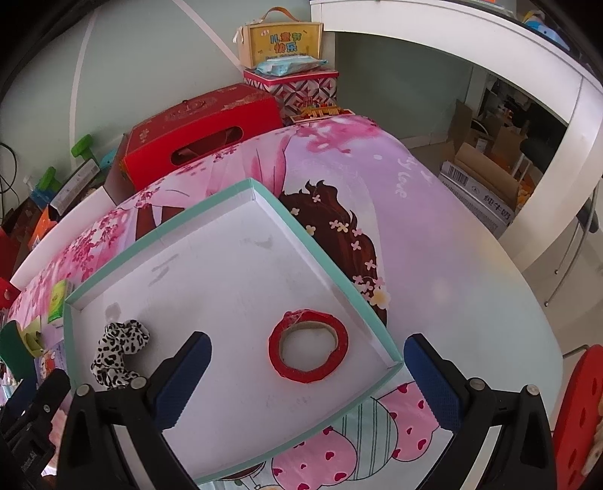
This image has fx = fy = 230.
Q: From where the camera is, is the point at (356, 396) the more distant one compared to the point at (321, 97)? Yes or no?
A: No.
Q: Is the point at (329, 402) nearer the camera than the point at (268, 116), or is it the reverse?
A: The point at (329, 402).
Q: The point at (394, 260) is how far from the point at (356, 396)?
A: 0.121 metres.
